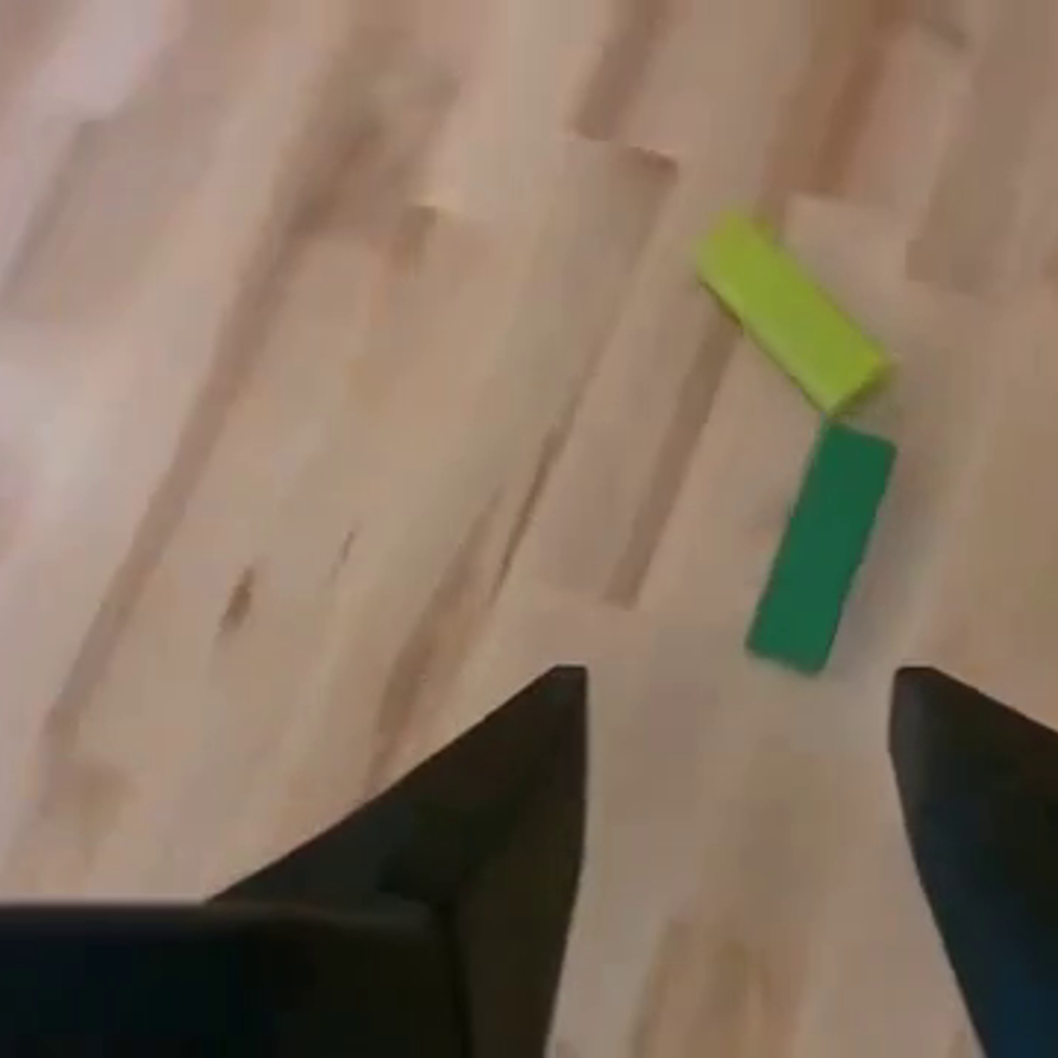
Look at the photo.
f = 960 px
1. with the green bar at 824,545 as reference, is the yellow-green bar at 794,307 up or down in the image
up
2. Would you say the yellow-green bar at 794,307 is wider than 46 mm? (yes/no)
no
